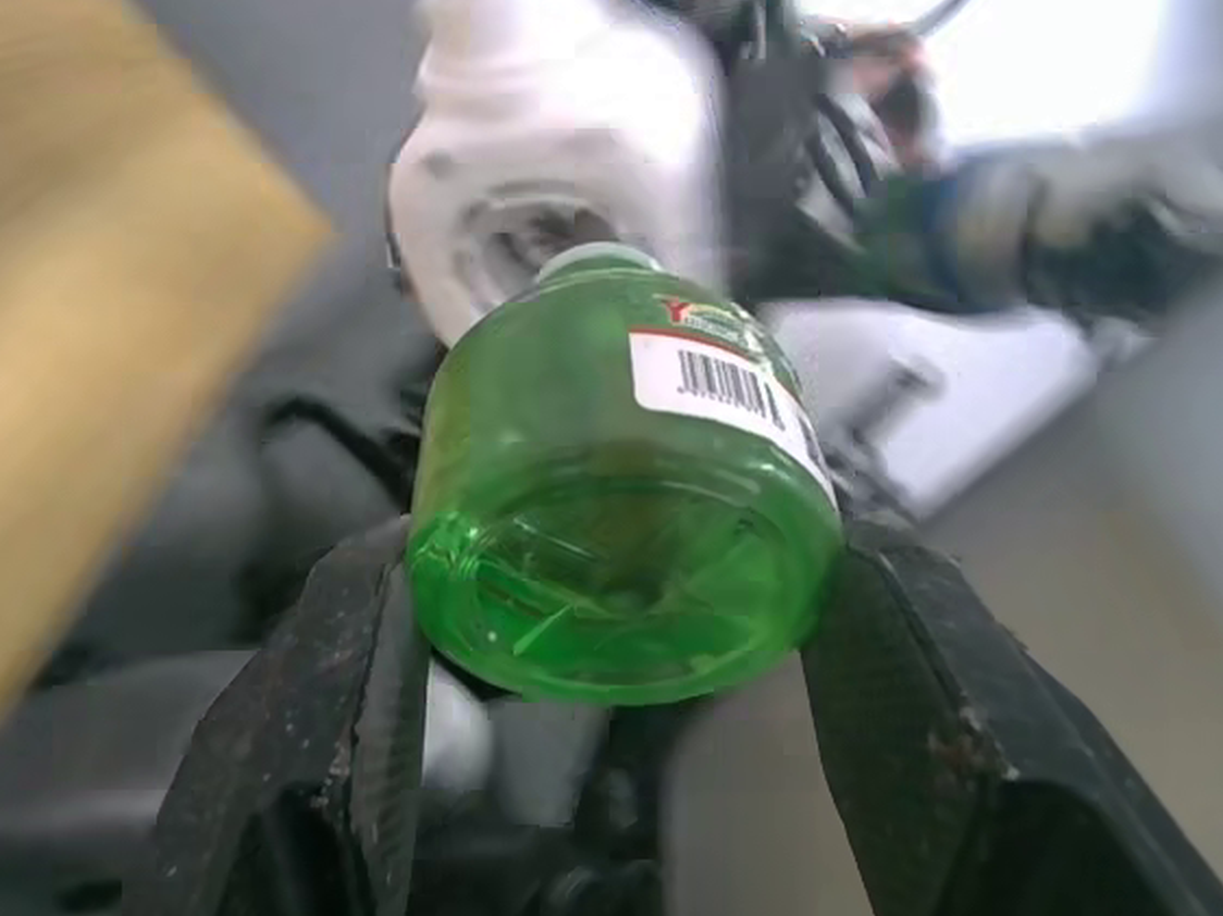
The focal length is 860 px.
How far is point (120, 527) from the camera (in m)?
0.34
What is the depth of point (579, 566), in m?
0.08
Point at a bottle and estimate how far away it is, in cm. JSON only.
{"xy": [623, 542], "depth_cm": 8.2}
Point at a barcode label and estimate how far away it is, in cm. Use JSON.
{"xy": [682, 377], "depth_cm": 8.1}
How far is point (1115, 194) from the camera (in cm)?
24.9
